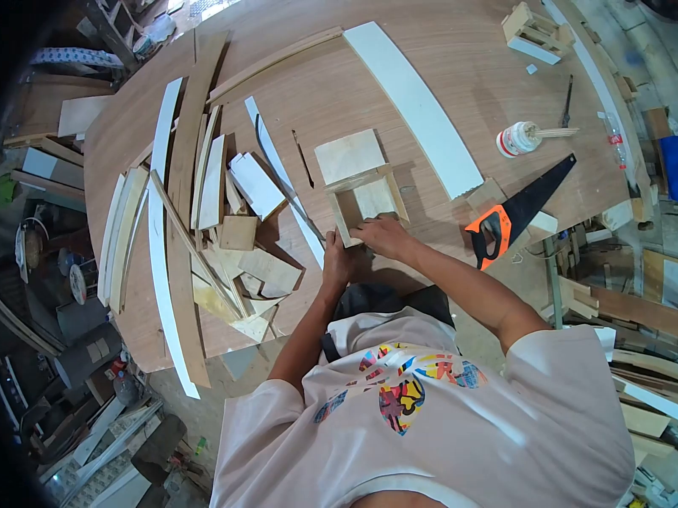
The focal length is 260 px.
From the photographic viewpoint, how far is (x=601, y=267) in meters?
1.142

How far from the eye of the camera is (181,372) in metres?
0.778

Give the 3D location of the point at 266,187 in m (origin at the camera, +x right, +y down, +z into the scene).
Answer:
(-0.188, -0.167, 0.630)

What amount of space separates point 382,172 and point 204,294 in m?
0.612

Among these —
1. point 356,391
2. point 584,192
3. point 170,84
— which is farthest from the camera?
point 170,84

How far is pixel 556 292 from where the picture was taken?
1.270m

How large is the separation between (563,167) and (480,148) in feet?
1.061

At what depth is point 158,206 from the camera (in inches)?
27.01

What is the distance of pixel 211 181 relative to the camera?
2.055 feet

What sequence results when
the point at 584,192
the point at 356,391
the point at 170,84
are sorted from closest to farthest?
1. the point at 356,391
2. the point at 584,192
3. the point at 170,84

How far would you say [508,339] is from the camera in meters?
0.270

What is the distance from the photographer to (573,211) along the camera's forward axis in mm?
574

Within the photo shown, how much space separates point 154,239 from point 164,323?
0.287 meters

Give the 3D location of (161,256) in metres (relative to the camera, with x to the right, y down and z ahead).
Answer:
(-0.584, 0.003, 0.707)

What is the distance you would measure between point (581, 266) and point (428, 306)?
5.549 ft

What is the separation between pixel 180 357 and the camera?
75.6cm

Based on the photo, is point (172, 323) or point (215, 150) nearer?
point (215, 150)

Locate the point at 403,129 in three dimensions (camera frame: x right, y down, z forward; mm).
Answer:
(156, -321, 601)

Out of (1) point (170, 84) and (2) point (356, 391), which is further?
(1) point (170, 84)

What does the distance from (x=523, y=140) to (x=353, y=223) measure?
0.469 meters

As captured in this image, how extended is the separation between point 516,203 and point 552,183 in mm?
181

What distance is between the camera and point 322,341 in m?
0.451
